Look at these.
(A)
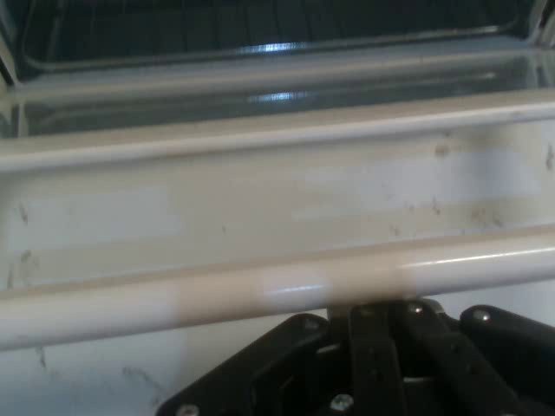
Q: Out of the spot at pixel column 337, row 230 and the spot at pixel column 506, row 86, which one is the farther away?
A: spot at pixel column 506, row 86
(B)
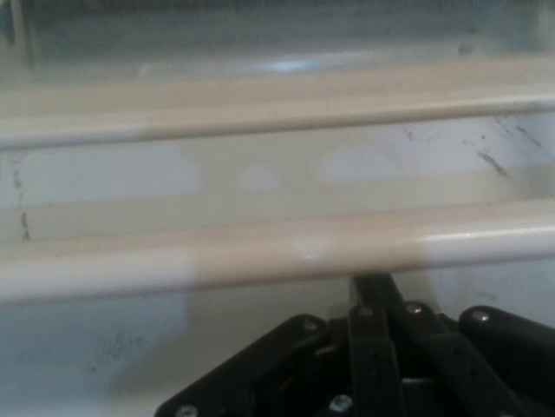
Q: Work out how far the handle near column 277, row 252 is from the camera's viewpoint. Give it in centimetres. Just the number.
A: 15.8
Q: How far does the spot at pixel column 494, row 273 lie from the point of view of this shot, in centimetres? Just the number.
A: 28.0
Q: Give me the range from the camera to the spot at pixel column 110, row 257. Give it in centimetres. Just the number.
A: 15.2
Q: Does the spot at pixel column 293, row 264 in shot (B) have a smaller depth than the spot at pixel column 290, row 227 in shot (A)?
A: Yes
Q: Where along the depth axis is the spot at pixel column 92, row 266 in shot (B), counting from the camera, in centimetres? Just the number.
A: 15.1
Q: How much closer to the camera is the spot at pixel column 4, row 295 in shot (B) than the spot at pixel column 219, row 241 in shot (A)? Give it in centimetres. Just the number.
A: 19.7
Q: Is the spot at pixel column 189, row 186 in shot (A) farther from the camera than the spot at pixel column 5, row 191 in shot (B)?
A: Yes
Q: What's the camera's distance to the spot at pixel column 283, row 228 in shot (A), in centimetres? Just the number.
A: 35.3
